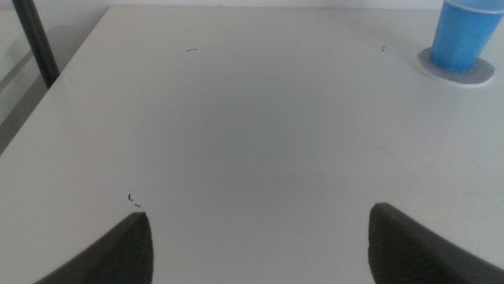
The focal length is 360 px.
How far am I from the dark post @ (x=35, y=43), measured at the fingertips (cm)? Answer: 36.3
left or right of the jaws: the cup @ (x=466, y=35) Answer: right
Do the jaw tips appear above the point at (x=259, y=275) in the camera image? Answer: yes
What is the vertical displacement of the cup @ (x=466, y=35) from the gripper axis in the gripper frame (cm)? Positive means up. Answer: 4.1
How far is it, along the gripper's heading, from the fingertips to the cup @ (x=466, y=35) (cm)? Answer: 30.3
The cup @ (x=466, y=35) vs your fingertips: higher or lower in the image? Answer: higher
